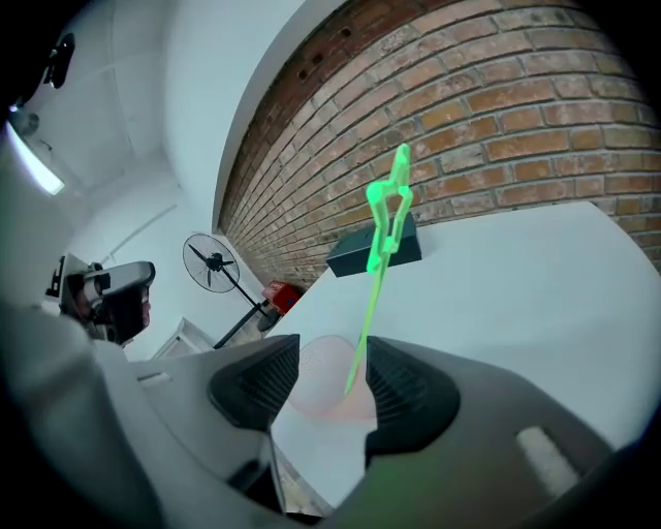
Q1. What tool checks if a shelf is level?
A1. A spirit level

Q2. Could you work out the distance between the pink cup @ column 309, row 383 and point column 344, row 134?
A2. 57.9 centimetres

Q3. What's the as-the-crow-flies distance from point column 275, row 147 to point column 276, row 312?
A3. 193.5 centimetres

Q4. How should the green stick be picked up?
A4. Grip its thin shaft gently so that it doesn't bend or snap.

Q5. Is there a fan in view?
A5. Yes, there is.

Q6. please estimate depth for point column 377, row 130
A6. 34.4 centimetres

Q7. The pink cup @ column 309, row 383 or point column 355, row 268, which one's closer?
A7. The pink cup @ column 309, row 383

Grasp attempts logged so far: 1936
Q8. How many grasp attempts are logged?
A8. 1936 grasp attempts

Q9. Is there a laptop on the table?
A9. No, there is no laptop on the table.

